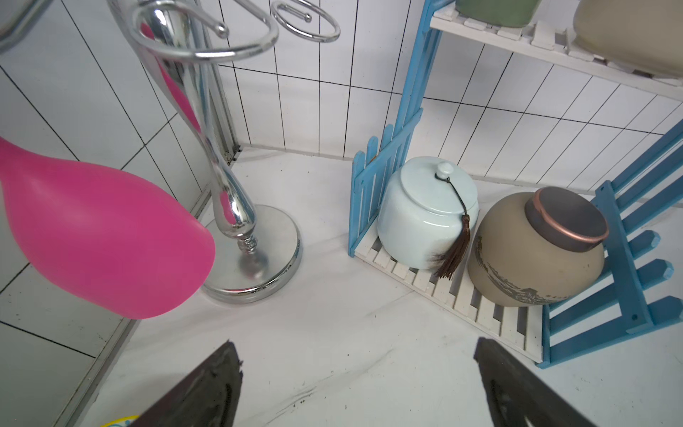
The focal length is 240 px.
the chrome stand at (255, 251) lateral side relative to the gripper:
left
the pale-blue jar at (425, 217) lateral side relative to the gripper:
right
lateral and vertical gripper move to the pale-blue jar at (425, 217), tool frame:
right: 9 cm / down: 4 cm
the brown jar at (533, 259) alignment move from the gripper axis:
right: 19 cm / down: 7 cm
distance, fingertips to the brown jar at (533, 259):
25 cm
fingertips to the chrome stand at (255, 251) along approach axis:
22 cm
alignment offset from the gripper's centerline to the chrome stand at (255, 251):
left: 14 cm / down: 11 cm
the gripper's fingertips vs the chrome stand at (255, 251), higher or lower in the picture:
lower
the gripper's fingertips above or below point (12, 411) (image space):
above
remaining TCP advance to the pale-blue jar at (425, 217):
19 cm
